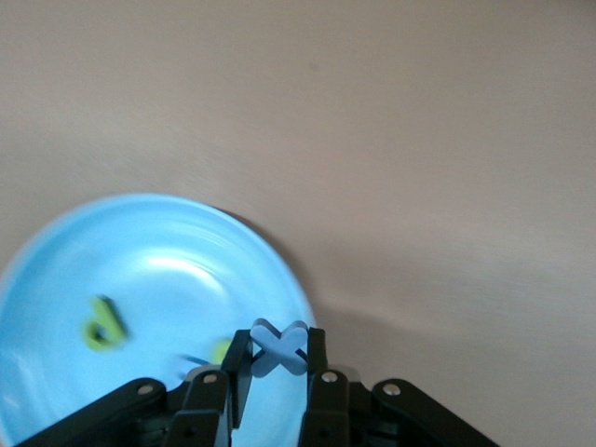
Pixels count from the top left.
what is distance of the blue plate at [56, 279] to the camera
The z-distance from the camera to the blue plate at [56, 279] is 22.7 cm.

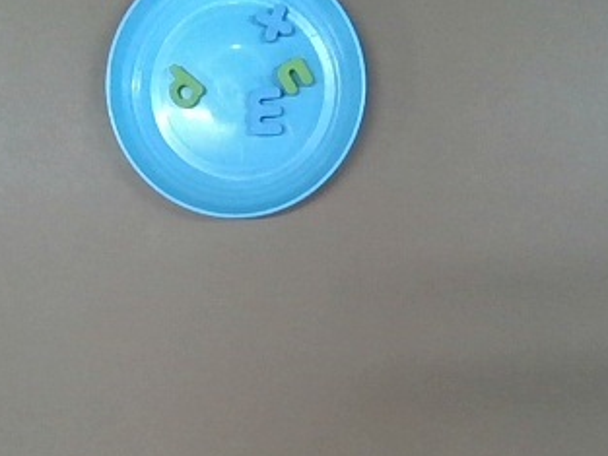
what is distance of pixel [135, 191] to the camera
The z-distance from the camera to pixel [135, 191] is 61.0 cm.

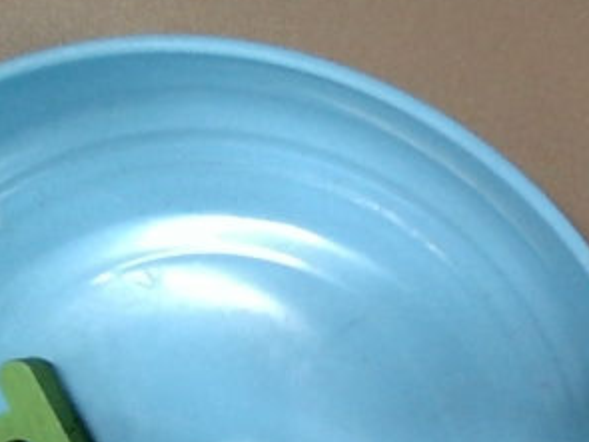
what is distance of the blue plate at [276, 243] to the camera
The z-distance from the camera to the blue plate at [276, 243] is 16.8 cm.

